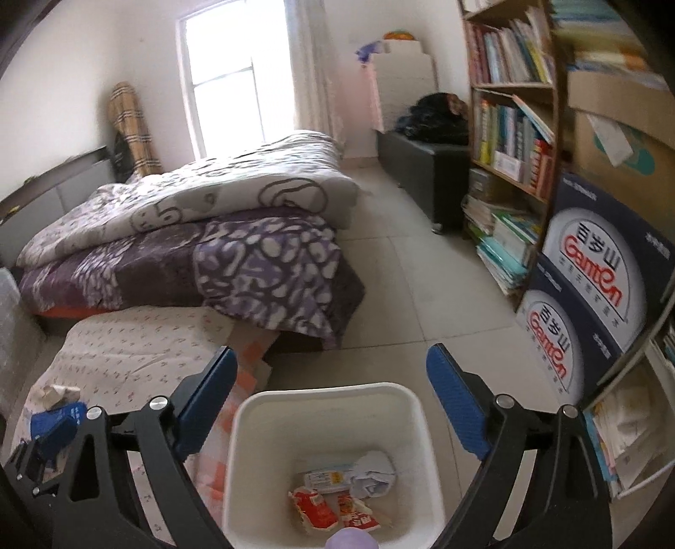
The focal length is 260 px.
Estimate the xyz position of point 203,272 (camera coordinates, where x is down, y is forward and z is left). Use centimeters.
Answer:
(-1.4, 46.3, 25.1)

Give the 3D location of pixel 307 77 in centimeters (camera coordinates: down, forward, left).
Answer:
(-172.8, 173.1, 21.4)

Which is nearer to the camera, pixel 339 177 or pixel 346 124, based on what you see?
pixel 339 177

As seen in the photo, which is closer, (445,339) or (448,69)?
(445,339)

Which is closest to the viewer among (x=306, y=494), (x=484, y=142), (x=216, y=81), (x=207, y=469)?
(x=207, y=469)

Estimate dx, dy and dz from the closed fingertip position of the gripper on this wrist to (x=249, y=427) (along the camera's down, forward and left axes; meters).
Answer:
(0.151, 0.152, 0.107)

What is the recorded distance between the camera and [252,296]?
463 millimetres

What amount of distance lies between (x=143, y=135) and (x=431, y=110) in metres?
2.643

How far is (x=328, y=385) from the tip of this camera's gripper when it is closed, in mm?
506

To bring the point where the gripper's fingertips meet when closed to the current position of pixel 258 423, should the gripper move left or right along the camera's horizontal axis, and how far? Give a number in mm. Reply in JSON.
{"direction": "left", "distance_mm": 99}

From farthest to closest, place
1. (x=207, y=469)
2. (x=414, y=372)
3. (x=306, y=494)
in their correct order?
(x=414, y=372), (x=306, y=494), (x=207, y=469)

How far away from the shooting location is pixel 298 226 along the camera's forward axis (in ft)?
1.601

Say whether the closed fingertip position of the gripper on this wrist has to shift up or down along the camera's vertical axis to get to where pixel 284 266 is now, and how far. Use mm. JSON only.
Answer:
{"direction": "up", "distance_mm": 60}

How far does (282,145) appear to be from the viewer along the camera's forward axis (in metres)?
1.270

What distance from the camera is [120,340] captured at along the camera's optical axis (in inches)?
14.98

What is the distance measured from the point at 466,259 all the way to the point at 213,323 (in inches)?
35.57

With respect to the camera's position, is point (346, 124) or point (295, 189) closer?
point (295, 189)

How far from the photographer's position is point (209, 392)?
8.3 centimetres

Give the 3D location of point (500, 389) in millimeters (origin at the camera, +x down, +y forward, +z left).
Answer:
(265, 492, -408)

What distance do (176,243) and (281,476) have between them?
50.8cm

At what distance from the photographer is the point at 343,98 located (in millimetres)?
1865

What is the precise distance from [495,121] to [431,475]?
98.6cm

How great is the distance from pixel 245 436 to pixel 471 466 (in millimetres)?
443

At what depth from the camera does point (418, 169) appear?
109.7 centimetres

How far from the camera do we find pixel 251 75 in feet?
5.876

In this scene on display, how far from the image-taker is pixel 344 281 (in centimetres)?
51.8

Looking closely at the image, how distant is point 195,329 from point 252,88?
8.003 ft
